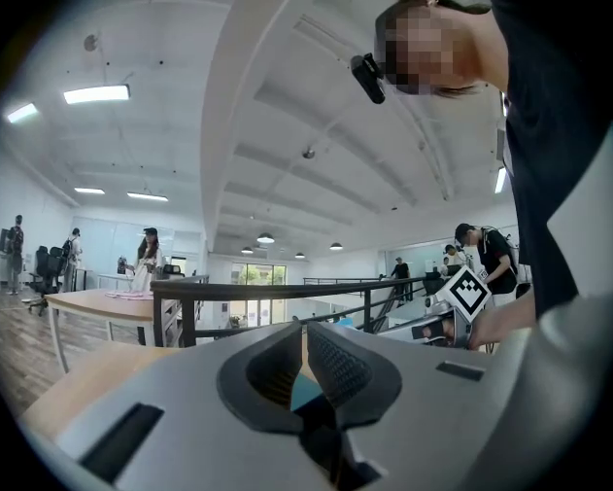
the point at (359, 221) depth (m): 6.80
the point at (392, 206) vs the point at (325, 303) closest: point at (392, 206)
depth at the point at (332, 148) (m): 2.94
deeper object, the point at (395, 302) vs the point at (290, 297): point at (395, 302)
